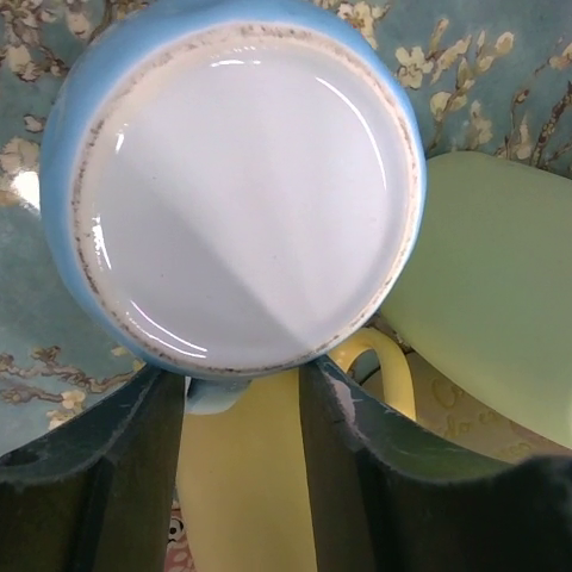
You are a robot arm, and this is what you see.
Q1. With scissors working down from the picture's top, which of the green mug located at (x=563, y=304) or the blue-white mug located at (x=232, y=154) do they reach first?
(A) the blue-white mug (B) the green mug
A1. A

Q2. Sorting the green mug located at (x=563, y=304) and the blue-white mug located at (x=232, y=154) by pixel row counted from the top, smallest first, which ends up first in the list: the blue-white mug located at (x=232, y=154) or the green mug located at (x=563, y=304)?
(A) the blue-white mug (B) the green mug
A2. A

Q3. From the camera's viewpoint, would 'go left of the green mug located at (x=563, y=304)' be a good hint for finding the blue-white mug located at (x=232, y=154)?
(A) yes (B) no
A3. A

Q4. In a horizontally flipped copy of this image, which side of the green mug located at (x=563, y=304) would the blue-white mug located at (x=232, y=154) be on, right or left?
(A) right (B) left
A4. A

